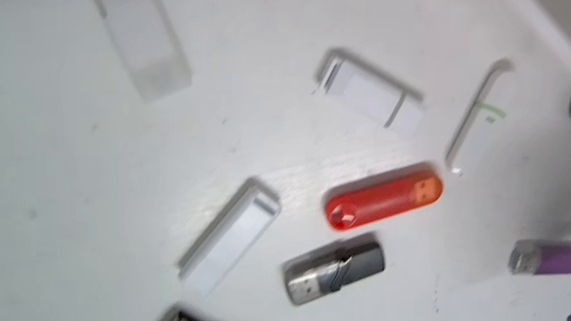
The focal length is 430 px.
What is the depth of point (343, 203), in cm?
21.8
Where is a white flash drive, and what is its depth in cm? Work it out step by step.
Location: (490, 110)
Endpoints: (457, 174), (512, 67)
Apparent size = √((512 − 457)² + (174 − 67)²) = 120 px
Real size ≈ 5.9 cm
Distance = focal length × real size / apparent size = 430 × 5.9 / 120 = 21.1 cm
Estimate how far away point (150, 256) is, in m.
0.206
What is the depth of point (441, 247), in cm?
25.3
